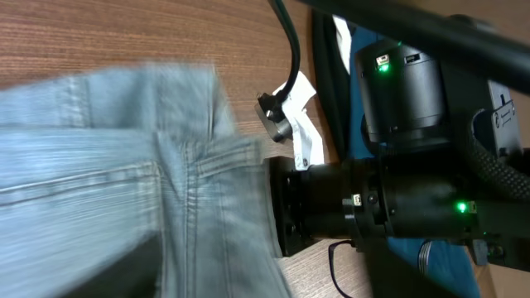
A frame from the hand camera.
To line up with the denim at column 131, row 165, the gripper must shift left.
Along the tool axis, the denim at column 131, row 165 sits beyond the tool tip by 12.7 centimeters.
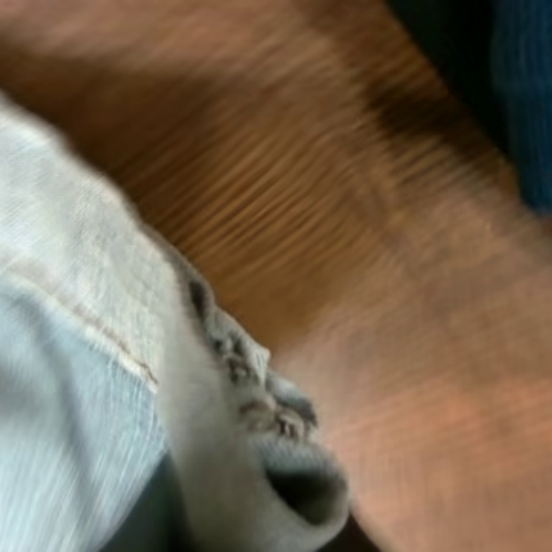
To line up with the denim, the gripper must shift left.
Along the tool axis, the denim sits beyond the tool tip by 2.7 centimeters.
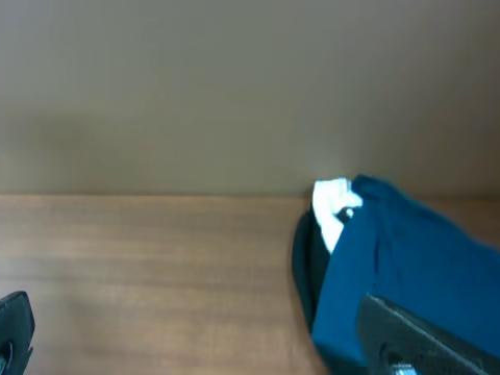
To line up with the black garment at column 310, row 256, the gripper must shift right.
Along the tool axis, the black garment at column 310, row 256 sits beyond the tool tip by 31.6 centimeters.
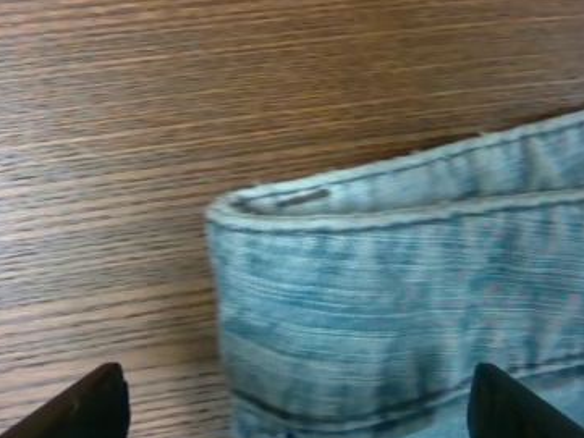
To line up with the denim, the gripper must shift right.
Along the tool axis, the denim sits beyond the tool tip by 3.2 centimeters.
